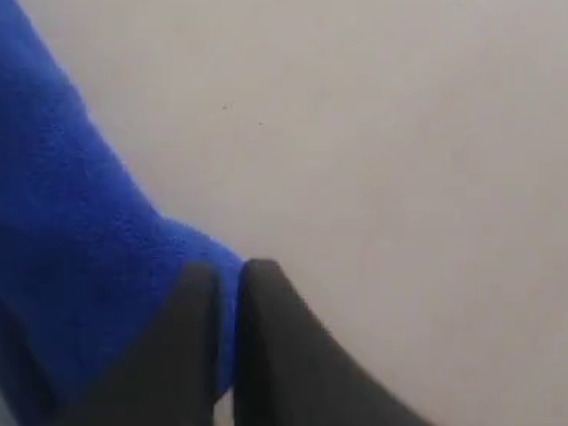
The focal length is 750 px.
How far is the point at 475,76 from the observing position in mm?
294

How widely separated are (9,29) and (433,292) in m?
0.17

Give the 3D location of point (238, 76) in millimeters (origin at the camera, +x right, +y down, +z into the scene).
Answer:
(-16, -47, 254)

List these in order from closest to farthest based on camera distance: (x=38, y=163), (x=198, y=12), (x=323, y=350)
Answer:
(x=323, y=350)
(x=38, y=163)
(x=198, y=12)

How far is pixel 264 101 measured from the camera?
256mm

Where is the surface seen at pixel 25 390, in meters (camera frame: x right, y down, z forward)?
(-0.070, 0.048, 0.203)

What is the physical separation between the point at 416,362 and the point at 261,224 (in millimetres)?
71

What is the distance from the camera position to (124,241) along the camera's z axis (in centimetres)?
18.6

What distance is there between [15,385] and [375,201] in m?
0.13

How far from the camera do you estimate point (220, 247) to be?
0.21 metres

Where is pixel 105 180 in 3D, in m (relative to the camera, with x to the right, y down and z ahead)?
(-0.046, -0.008, 0.189)

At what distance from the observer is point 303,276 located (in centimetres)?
25.2

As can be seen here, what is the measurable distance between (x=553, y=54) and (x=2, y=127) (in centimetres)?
22.6

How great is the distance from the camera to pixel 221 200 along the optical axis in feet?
0.80

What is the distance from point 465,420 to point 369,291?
0.177 ft

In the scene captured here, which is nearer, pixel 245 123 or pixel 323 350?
pixel 323 350

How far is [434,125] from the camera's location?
28.3cm

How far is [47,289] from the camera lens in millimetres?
184

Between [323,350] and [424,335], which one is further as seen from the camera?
[424,335]

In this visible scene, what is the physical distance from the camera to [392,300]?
0.26 meters

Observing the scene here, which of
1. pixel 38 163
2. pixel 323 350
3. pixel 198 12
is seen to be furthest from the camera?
pixel 198 12

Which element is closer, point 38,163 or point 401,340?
point 38,163

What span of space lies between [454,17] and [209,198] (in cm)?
12.7
